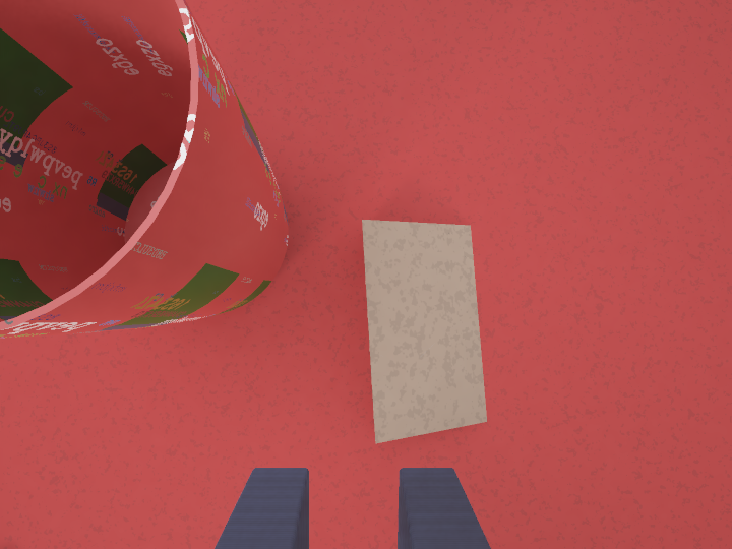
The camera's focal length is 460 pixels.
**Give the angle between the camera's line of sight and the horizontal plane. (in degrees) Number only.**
84

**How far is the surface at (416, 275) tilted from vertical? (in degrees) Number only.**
63

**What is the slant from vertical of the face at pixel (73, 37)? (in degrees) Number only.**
1

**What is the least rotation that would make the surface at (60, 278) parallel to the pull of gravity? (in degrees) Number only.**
3

